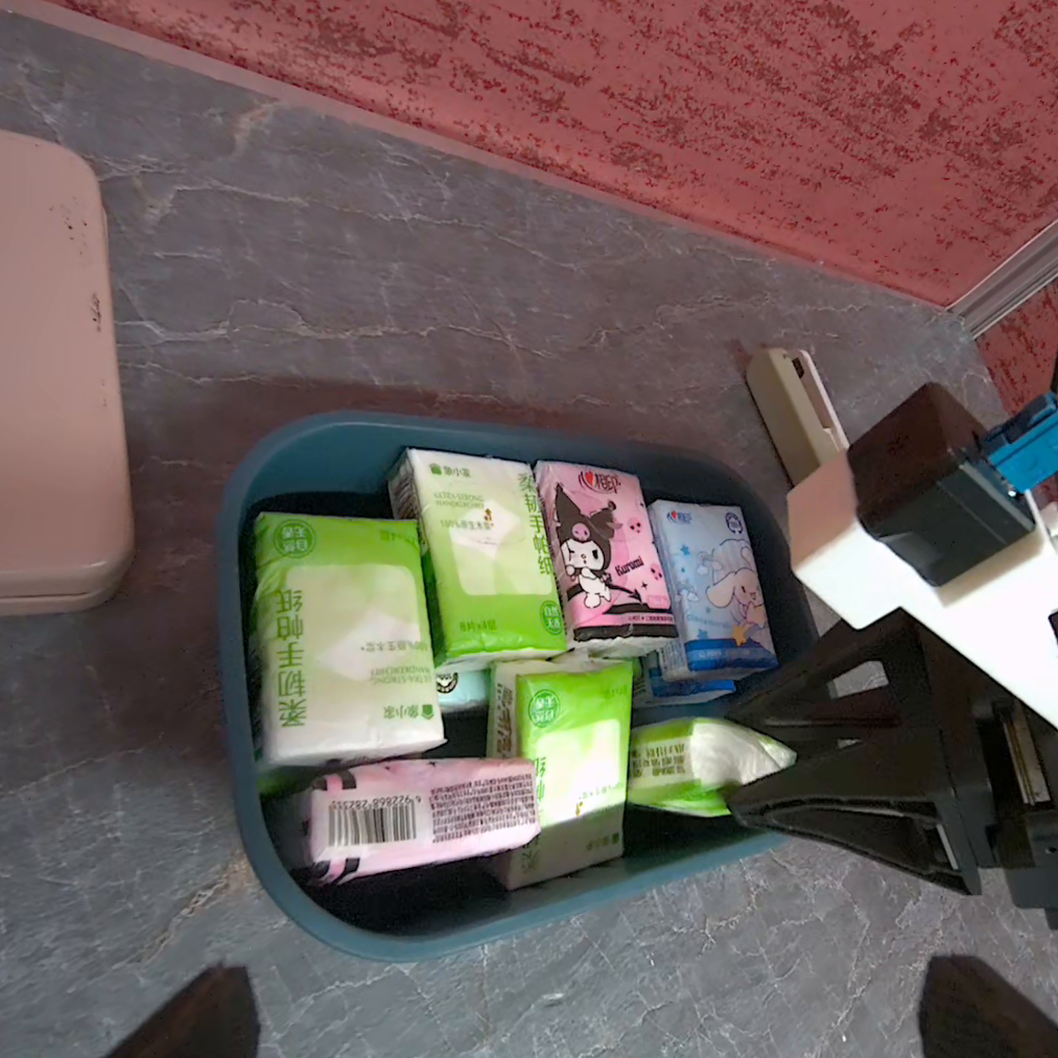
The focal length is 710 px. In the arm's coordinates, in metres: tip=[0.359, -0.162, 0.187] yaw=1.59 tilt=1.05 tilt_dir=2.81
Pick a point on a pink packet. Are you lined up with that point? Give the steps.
Pink packet: at (609, 579)
Spot straight below the gripper: (313, 997)
Offset right in the picture ≈ 0.077 m
Offset up in the picture ≈ 0.138 m
Picture right, in the arm's axes = (cos(yaw), sin(yaw)) = (cos(1.59), sin(1.59)) = (-0.019, 1.000)
Picture up, in the arm's axes = (-sin(yaw), cos(yaw)) = (-1.000, -0.019)
Move = offset right × picture right + offset up × picture up = 0.077 × (-0.019, 1.000) + 0.138 × (-1.000, -0.019) = (-0.139, 0.074) m
New position = tip + move = (0.359, -0.162) + (-0.139, 0.074) = (0.220, -0.088) m
Distance to move = √((-0.139)² + 0.074²) = 0.157 m
Lined up (within 0.02 m)? 0.157 ≥ 0.02, so no
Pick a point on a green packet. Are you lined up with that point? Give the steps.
Green packet: at (699, 756)
Spot straight below the gripper: (313, 997)
Offset right in the picture ≈ 0.105 m
Offset up in the picture ≈ 0.071 m
Picture right, in the arm's axes = (cos(yaw), sin(yaw)) = (cos(1.59), sin(1.59)) = (-0.019, 1.000)
Picture up, in the arm's axes = (-sin(yaw), cos(yaw)) = (-1.000, -0.019)
Move = offset right × picture right + offset up × picture up = 0.105 × (-0.019, 1.000) + 0.071 × (-1.000, -0.019) = (-0.073, 0.104) m
New position = tip + move = (0.359, -0.162) + (-0.073, 0.104) = (0.286, -0.058) m
Distance to move = √((-0.073)² + 0.104²) = 0.127 m
Lined up (within 0.02 m)? 0.127 ≥ 0.02, so no
